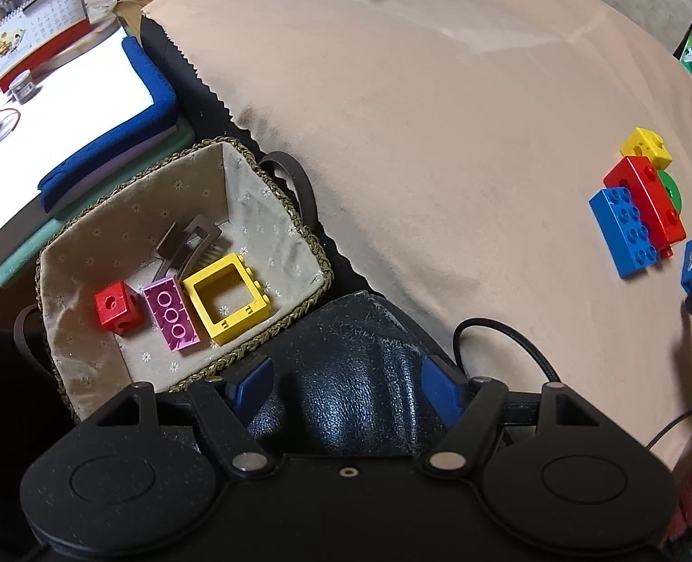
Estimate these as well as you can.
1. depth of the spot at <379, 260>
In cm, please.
22.1 cm
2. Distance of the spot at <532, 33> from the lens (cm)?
33.6 cm
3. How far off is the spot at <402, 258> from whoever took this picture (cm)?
21.1 cm
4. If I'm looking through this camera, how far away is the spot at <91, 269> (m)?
0.262 m
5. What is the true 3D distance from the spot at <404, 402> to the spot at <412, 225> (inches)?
4.2 in
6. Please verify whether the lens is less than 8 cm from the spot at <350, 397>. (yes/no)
No
